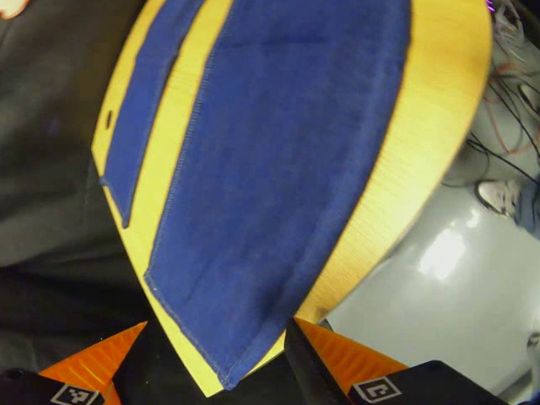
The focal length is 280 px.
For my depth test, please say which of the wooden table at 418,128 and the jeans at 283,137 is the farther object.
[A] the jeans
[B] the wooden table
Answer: A
